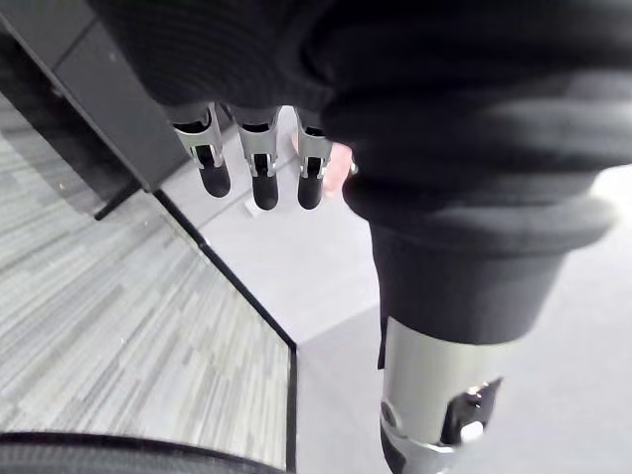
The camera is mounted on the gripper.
Q1. distance camera point column 420, row 388
A1. 8.6cm

Q2. distance camera point column 137, row 248
A2. 111.7cm

Q3. distance camera point column 211, row 275
A3. 145.3cm

Q4. distance camera point column 77, row 81
A4. 83.3cm

Q5. distance camera point column 209, row 208
A5. 145.9cm

Q6. distance camera point column 420, row 303
A6. 7.4cm

Q7. Estimate the camera's range to point column 607, row 58.
A7. 3.8cm

Q8. From point column 420, row 303, how far is point column 607, row 58?
A8. 5.5cm

